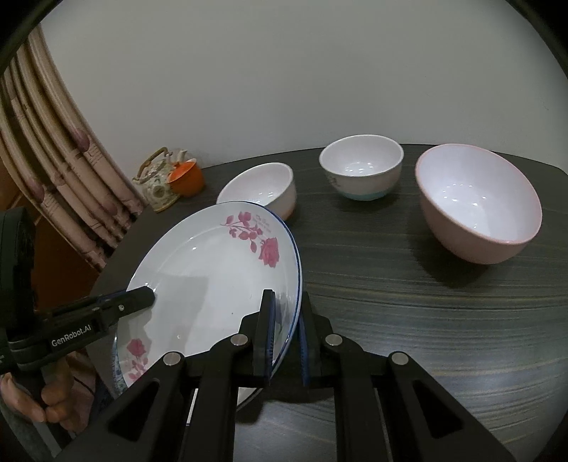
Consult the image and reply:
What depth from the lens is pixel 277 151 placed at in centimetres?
46.9

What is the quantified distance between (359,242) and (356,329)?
101mm

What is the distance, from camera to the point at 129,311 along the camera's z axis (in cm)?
14.1

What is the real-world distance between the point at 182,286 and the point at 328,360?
0.464ft

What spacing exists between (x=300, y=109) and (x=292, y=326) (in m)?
0.402

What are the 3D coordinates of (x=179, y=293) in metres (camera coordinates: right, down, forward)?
(-0.085, 0.046, 0.164)

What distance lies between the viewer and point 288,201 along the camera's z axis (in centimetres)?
27.7

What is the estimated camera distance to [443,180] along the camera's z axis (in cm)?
19.8

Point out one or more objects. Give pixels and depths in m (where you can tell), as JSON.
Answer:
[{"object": "large pink bowl", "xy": [479, 203]}, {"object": "table", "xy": [426, 320], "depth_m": 0.158}, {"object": "curtain", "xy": [57, 171]}]

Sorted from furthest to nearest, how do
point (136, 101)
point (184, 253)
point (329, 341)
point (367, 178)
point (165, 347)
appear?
point (136, 101), point (367, 178), point (184, 253), point (165, 347), point (329, 341)

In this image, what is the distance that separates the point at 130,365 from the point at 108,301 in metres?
0.052

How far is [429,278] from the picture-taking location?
182 millimetres

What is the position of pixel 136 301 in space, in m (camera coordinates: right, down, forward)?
(-0.124, 0.054, 0.150)

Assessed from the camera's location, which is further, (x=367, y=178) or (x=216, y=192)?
(x=216, y=192)

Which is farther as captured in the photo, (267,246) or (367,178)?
(367,178)

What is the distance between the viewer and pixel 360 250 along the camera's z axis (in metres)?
0.235

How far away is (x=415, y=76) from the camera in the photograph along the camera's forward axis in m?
0.234

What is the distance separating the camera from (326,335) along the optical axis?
7.8 cm
